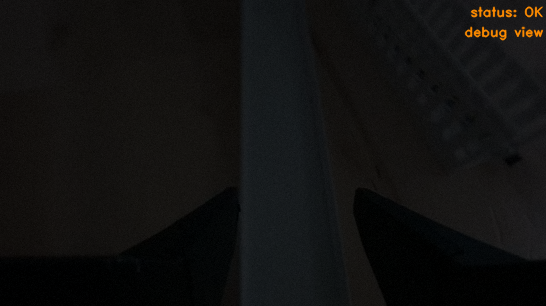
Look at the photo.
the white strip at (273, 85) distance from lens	0.19 m
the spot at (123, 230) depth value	0.13 m
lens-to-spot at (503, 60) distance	0.19 m
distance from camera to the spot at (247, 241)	0.14 m
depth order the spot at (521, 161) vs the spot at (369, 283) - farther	the spot at (521, 161)
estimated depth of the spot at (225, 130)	0.17 m
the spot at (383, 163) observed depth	0.18 m
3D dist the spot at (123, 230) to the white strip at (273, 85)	0.12 m
